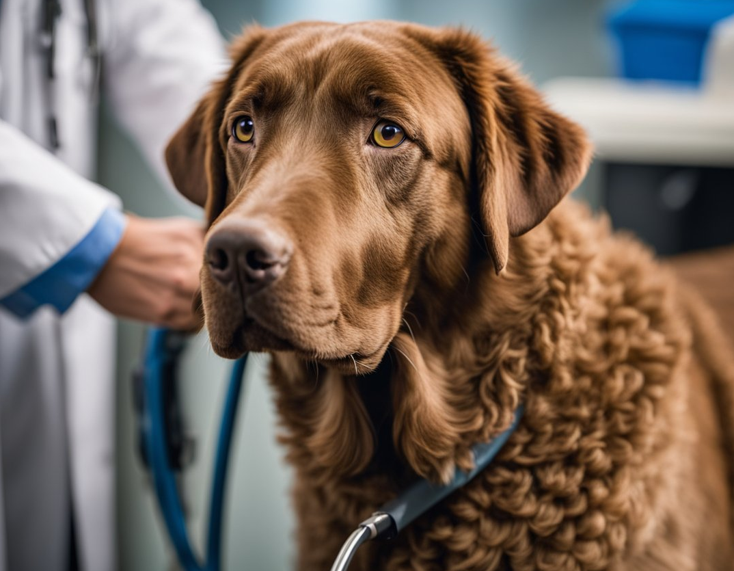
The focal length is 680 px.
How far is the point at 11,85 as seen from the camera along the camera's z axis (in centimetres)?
134

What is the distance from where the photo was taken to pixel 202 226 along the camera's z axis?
52.8 inches

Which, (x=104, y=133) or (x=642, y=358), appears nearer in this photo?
(x=642, y=358)

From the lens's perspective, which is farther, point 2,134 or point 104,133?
point 104,133

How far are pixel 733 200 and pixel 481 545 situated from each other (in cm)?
174

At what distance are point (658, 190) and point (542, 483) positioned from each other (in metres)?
1.51

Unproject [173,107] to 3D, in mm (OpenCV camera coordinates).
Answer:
(-447, -411, 1563)

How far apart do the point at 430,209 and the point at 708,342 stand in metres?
0.78

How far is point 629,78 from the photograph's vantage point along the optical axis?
2.78 meters

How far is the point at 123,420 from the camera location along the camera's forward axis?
2279 millimetres

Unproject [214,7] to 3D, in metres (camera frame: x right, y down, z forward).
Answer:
(-0.61, -1.11, 2.71)

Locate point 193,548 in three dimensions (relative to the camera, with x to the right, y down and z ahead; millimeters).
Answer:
(-369, 559, 1447)

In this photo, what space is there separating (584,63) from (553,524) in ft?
8.80

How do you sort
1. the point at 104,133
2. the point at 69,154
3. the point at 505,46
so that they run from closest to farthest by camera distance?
the point at 69,154, the point at 104,133, the point at 505,46

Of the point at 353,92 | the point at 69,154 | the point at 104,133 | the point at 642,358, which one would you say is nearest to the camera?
the point at 353,92

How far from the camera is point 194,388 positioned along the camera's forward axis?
2.34m

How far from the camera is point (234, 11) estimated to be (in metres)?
2.71

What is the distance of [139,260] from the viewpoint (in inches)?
48.2

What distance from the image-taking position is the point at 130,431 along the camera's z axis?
7.47 ft

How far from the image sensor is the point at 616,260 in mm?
1259

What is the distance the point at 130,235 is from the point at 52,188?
0.50 ft

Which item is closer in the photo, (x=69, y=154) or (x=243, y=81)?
(x=243, y=81)

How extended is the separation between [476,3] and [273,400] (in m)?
2.44
